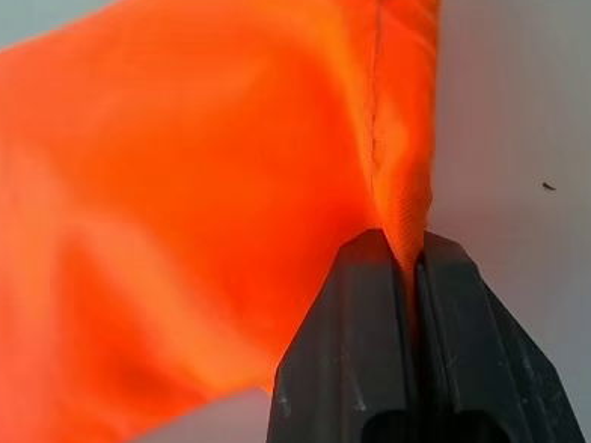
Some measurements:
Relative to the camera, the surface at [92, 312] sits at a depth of 143 mm.
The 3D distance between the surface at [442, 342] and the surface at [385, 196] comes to 26 mm.
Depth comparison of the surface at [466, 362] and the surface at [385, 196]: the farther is the surface at [385, 196].
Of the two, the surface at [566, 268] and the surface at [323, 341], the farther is the surface at [566, 268].
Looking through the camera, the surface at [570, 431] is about 60 mm away.
